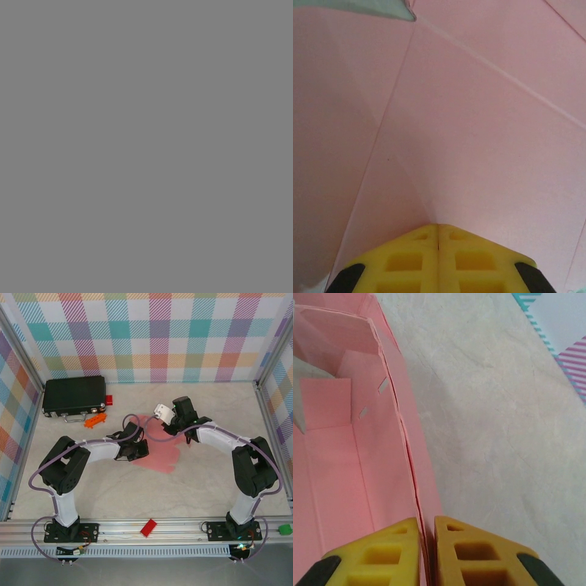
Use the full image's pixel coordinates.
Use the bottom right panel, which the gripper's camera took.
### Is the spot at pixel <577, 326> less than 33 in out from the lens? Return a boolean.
true

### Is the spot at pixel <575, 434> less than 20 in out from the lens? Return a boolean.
true

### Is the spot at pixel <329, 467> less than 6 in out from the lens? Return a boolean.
false

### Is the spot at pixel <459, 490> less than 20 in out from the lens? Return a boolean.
true

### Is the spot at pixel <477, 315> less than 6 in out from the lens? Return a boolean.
false

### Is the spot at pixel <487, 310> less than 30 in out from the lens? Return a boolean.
true

